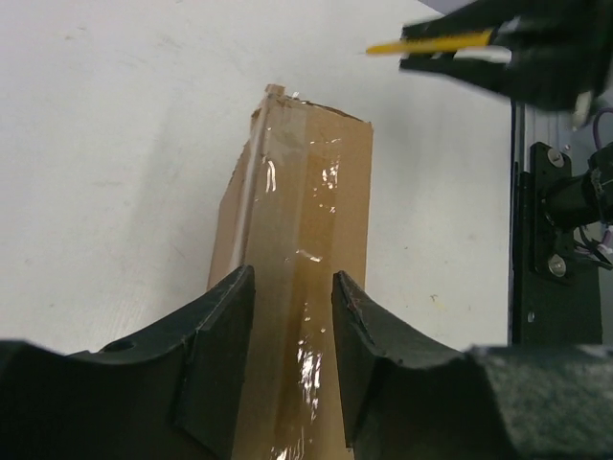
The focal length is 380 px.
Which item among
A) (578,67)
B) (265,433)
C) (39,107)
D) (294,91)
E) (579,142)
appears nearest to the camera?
(265,433)

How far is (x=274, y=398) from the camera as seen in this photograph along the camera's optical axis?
15.2 cm

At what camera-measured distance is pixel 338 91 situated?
0.436m

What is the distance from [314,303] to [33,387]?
0.138 m

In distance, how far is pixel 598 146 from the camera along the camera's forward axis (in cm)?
58.3

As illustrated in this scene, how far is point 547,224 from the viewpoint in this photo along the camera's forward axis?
485mm

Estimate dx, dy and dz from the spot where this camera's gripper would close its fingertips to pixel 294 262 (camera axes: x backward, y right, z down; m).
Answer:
(-0.021, 0.001, -0.005)

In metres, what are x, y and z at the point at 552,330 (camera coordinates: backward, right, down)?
(-0.455, 0.302, 0.117)

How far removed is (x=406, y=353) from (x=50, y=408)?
0.190 feet

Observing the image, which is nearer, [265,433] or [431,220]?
[265,433]

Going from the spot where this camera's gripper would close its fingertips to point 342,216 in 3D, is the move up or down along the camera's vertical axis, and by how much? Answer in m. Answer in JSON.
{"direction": "up", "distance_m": 0.026}

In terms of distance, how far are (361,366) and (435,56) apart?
0.854 feet

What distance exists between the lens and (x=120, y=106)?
34.6 cm

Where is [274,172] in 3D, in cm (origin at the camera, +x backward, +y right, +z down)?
(-17.7, -1.4, -2.9)

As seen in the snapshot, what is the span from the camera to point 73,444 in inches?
1.63

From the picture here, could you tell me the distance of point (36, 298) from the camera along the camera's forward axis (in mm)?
287

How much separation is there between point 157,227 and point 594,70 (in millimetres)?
343

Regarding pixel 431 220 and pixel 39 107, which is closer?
pixel 39 107

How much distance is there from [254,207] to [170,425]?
0.114 meters

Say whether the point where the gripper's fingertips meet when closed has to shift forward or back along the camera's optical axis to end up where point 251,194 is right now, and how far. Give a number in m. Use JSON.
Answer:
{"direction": "forward", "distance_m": 0.022}

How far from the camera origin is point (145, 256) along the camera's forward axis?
0.321 meters

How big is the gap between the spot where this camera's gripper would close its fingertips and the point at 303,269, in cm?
2.2

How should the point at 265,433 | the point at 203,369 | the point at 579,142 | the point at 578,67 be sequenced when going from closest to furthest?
1. the point at 203,369
2. the point at 265,433
3. the point at 578,67
4. the point at 579,142

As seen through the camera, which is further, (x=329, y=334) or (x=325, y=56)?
(x=325, y=56)

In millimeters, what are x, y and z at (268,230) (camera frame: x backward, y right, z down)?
(-169, -16, -2)

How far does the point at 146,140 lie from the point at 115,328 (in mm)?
168

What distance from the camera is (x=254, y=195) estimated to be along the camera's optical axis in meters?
0.171
